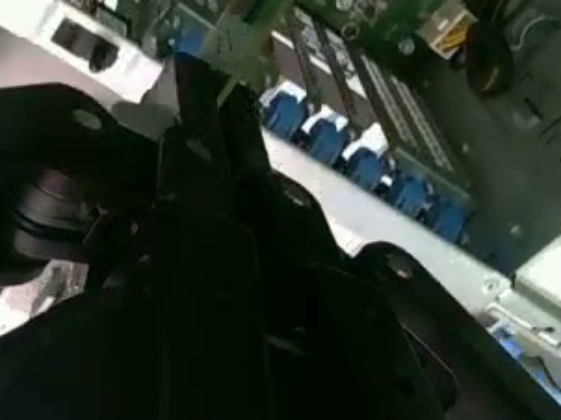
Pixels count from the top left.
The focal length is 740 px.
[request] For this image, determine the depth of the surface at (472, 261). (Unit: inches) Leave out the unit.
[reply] 10.8
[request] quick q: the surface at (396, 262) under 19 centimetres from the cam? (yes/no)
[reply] Yes
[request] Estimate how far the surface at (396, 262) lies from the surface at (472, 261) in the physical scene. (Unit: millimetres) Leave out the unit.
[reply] 152
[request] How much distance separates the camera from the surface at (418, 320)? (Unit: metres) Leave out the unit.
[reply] 0.120
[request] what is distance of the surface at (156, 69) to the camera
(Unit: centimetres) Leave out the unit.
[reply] 21.7
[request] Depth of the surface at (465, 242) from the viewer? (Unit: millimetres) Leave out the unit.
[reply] 308
